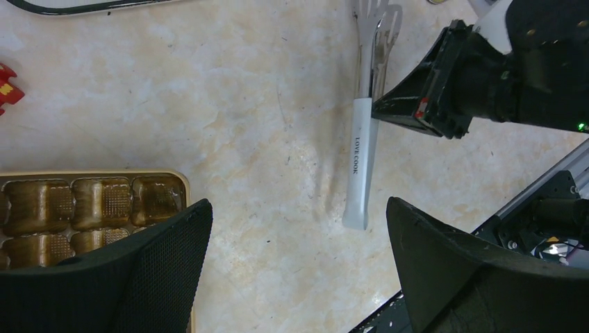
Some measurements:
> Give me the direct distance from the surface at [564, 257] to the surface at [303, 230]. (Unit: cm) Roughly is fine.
Approximately 47 cm.
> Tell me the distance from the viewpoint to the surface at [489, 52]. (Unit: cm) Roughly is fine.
Approximately 27 cm.
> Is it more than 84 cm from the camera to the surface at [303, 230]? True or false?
False.
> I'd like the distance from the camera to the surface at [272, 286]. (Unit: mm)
Approximately 347 mm.
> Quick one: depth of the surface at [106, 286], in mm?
Approximately 67 mm.
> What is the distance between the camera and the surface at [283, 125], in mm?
Approximately 356 mm.
